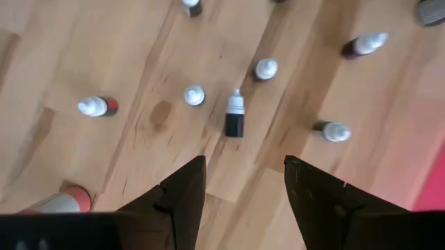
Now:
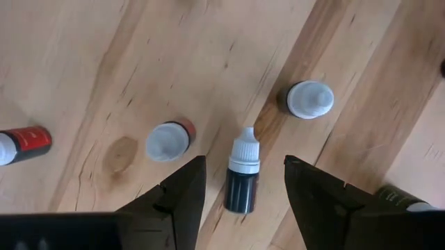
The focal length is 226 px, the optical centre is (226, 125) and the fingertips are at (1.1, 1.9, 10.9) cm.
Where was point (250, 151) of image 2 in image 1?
[238, 101]
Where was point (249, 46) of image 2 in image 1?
[234, 45]
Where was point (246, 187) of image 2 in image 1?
[237, 121]
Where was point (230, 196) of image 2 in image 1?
[228, 128]
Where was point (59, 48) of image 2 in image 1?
[121, 49]
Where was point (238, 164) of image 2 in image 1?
[232, 109]
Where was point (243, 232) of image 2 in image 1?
[238, 155]
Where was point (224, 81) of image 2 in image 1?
[220, 65]
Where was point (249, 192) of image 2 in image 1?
[239, 124]
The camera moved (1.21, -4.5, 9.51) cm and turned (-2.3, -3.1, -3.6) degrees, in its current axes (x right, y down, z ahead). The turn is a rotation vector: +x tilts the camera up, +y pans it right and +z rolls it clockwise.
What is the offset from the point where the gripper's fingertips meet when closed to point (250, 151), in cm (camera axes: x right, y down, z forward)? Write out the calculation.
Same point in image 1: (238, 101)
Lens distortion: small
Corrected for the turn = (238, 101) rotated by (2.3, 3.1, 3.6) degrees = (252, 93)
Disparity in y = 93 − 151 = -58 px
Pixels from centre = 93 − 125 = -32 px
Depth = (focal length × move down − pixels from centre × move ahead) / disparity = (226 × (-4.5) − (-32) × 9.51) / (-58) = (-1017 − (-304.32)) / (-58) = -712.68 / (-58) = 12.3 cm
Right of the camera = (x − centre x) × depth / focal length = (250 − 226) × 12.3 / 226 = 1.3 cm
Down from the camera = (y − centre y) × depth / focal length = (151 − 125) × 12.3 / 226 = 1.4 cm
Offset = (right, down, depth) − fingertips = (1.3, 1.4, 12.3) − (1.1, 1.9, 10.9) = (0.2, -0.5, 1.4) cm
If I closed now, would that point be between the fingertips? maybe
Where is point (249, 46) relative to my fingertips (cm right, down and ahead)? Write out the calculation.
Same point in image 1: (234, 45)
Lens distortion: small, but the point shifts too little to triangulate reliably
Depth by eye ≈ 13.3 cm
Right of the camera = (x − centre x) × depth / focal length = (249 − 226) × 13.3 / 226 = 1.4 cm
Down from the camera = (y − centre y) × depth / focal length = (46 − 125) × 13.3 / 226 = -4.6 cm
Offset = (right, down, depth) − fingertips = (1.4, -4.6, 13.3) − (1.1, 1.9, 10.9) = (0.3, -6.5, 2.4) cm
If I closed now, would that point be between the fingertips? no
